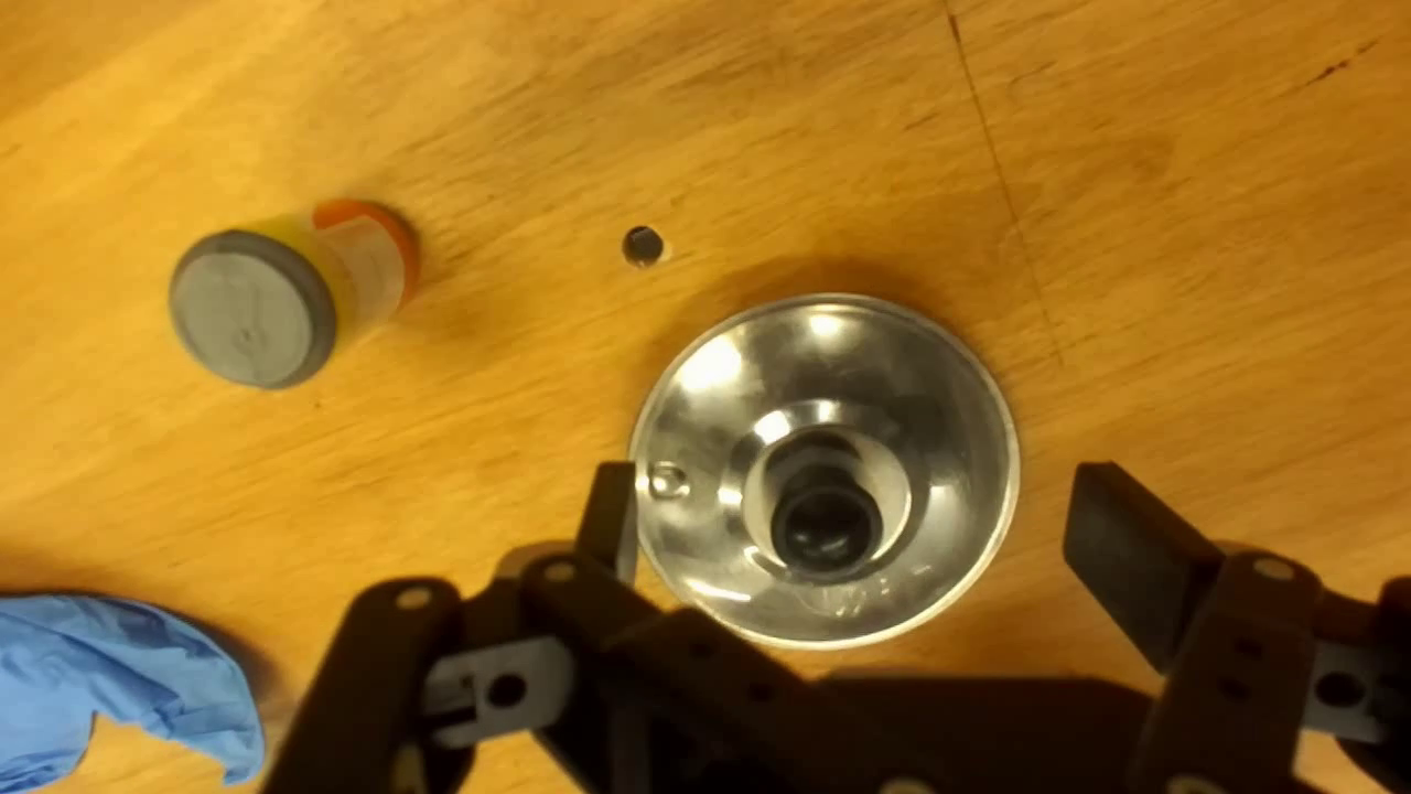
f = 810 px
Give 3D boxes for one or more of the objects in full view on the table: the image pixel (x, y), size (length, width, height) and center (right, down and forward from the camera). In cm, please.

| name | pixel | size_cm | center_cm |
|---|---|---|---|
| small bottle with gray cap | [267, 304] | [2.6, 2.5, 5.7] | [-7.6, -2.3, 16.3] |

